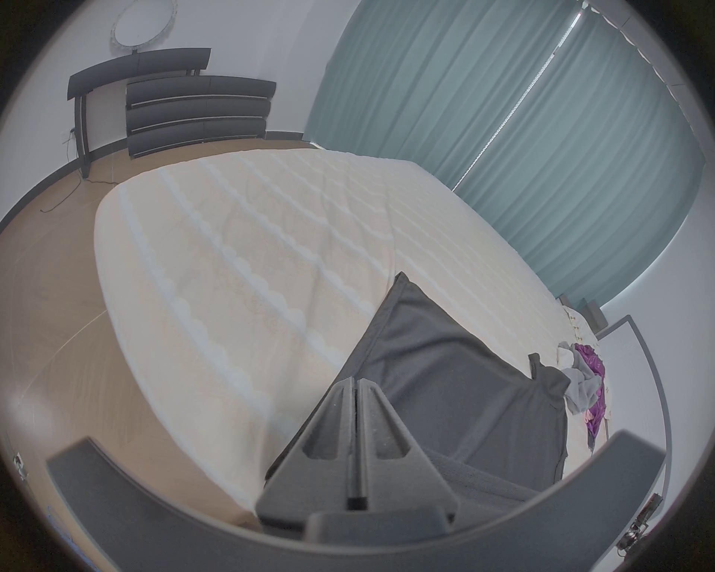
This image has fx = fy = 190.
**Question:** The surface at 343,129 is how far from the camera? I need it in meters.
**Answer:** 1.592 m

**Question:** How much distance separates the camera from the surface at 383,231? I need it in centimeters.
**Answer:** 36.0 cm

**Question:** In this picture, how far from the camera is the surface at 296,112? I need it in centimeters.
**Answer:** 149.9 cm

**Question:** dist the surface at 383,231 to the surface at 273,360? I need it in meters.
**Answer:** 0.293 m

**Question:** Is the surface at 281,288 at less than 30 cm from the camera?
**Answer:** Yes

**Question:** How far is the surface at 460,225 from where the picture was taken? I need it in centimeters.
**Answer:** 64.0 cm

